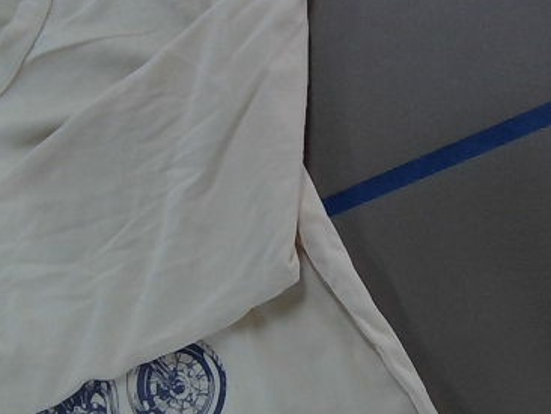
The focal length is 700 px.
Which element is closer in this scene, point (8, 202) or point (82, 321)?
point (82, 321)

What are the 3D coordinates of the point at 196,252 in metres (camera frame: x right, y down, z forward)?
(-0.039, 0.022, 0.345)

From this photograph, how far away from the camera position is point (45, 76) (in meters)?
0.39

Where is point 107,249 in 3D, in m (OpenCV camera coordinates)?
(-0.087, 0.022, 0.367)

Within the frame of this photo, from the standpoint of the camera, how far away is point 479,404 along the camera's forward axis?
308 mm

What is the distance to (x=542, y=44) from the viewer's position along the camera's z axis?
0.32 meters

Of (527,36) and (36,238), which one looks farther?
(36,238)

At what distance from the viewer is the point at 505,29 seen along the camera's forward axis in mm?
323

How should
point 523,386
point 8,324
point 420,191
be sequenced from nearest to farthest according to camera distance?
point 523,386 < point 420,191 < point 8,324

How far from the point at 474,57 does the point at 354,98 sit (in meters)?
0.06

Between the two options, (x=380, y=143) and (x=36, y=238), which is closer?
(x=380, y=143)

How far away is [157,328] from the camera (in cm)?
34.7

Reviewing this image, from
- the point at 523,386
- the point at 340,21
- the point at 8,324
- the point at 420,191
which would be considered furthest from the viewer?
the point at 8,324

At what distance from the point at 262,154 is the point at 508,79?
0.12m

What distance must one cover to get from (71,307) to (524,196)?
23.3cm

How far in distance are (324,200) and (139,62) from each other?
126 millimetres

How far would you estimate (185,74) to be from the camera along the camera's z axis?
1.178 feet

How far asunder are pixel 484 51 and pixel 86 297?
0.764 ft

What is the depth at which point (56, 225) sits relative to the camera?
1.239 ft

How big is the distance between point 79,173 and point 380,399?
0.640 feet

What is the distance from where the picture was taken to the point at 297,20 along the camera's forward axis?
342mm

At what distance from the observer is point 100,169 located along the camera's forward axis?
14.69 inches

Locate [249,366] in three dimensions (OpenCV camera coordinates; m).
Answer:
(-0.013, 0.078, 0.340)
